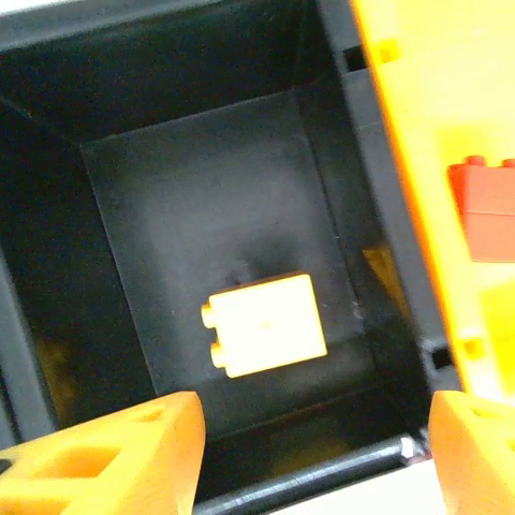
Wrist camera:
Suppose the red lego at pixel (493, 211) is to be moved into the yellow lego at pixel (263, 324)'s column of the photo. Is the needed shift toward the right? -> No.
To widen the gap between the yellow lego at pixel (263, 324) and the red lego at pixel (493, 211), which way in the picture should the yellow lego at pixel (263, 324) be slid, right or left? -> Left.
